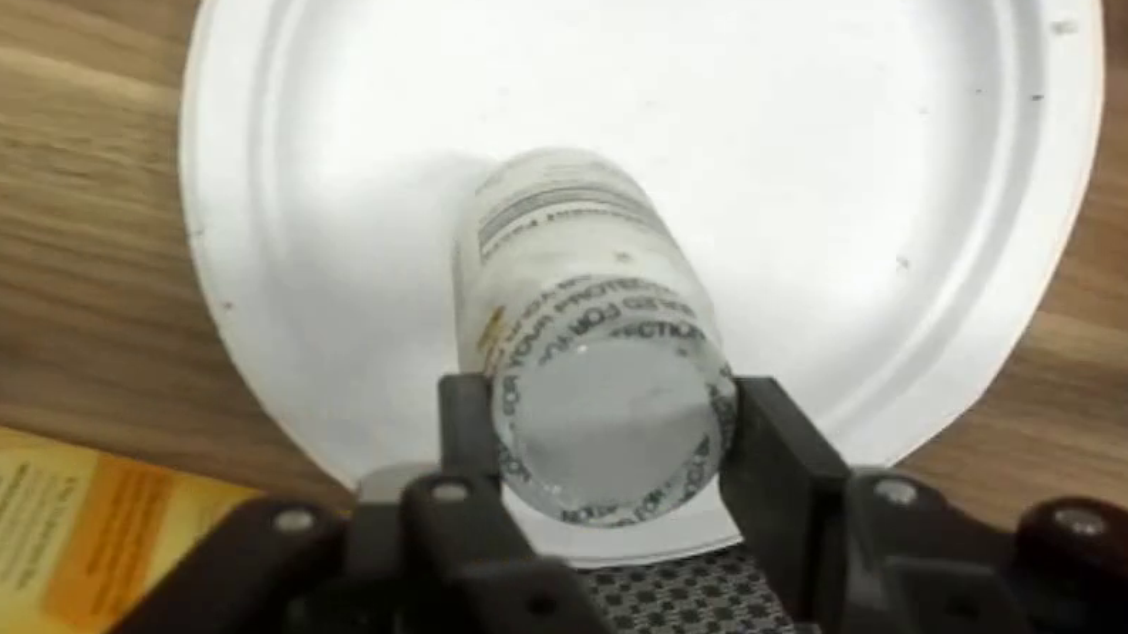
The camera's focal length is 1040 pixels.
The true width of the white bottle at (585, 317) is 3.7 cm.
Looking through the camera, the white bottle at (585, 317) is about 15.9 cm away.
